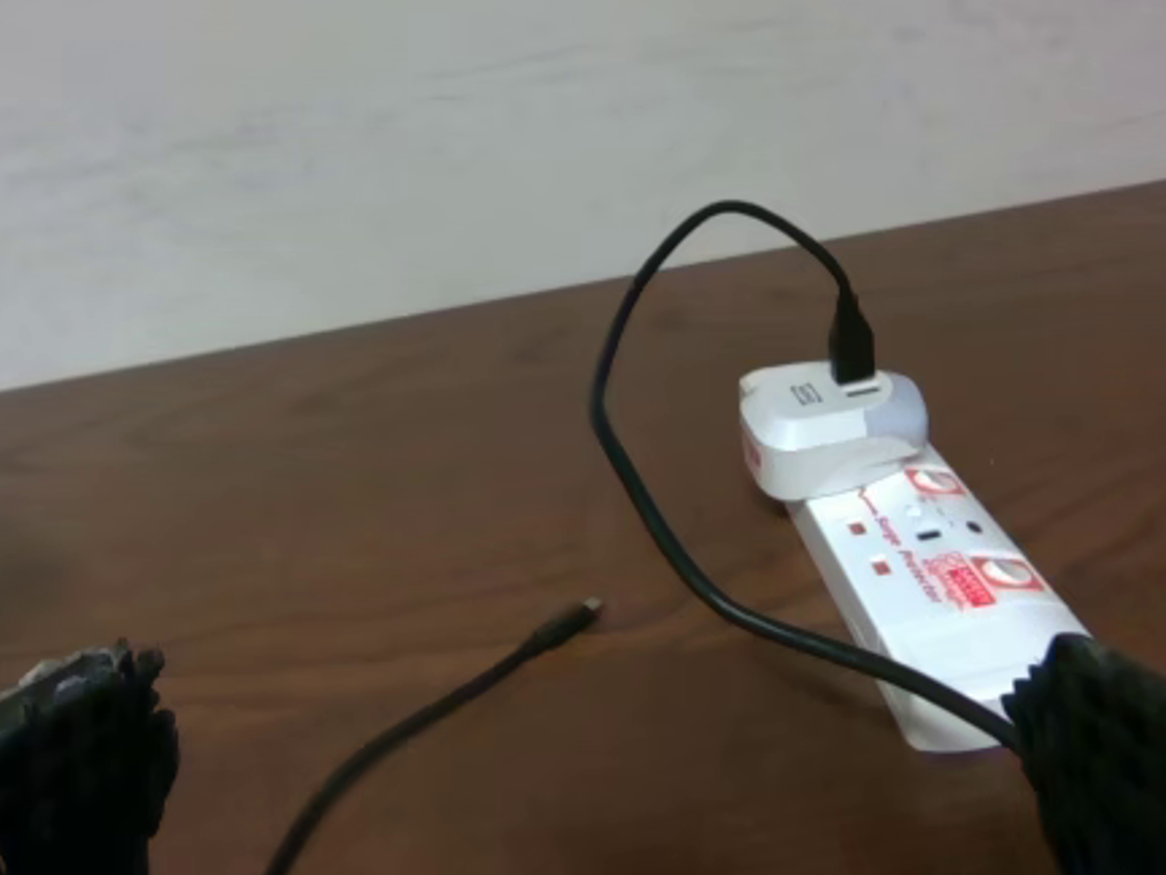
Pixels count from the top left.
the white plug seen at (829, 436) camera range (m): 0.330
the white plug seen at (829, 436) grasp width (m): 0.069
